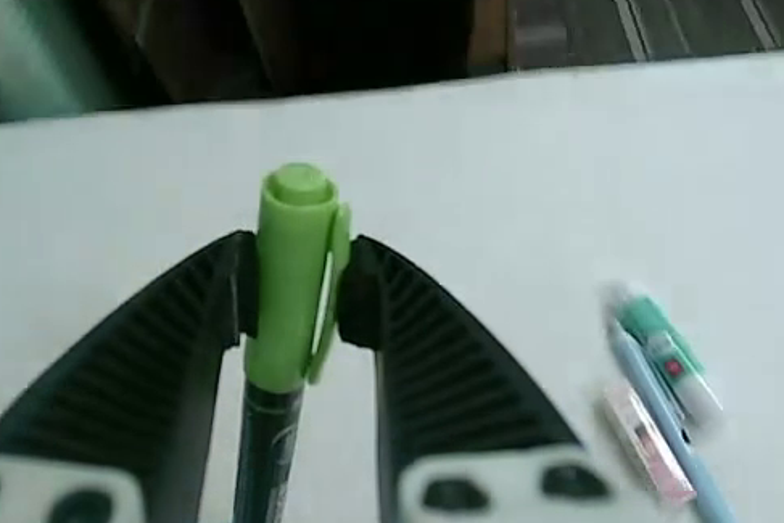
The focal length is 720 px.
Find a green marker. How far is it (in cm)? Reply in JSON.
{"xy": [305, 221], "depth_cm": 13.0}
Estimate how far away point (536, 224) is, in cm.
46.3
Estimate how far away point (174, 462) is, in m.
0.08
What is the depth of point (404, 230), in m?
0.48
